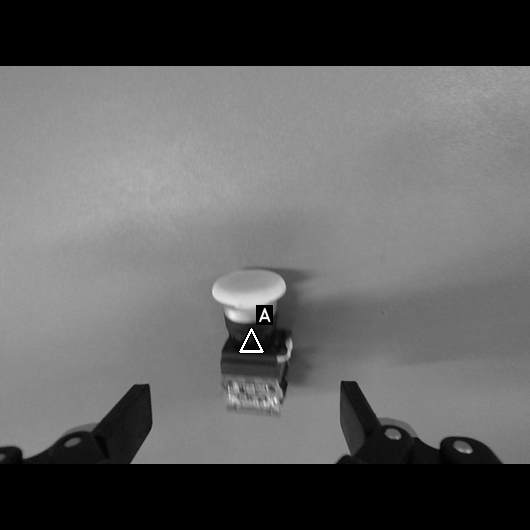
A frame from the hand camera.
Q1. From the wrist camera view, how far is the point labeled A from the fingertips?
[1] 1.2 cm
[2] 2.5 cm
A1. 2

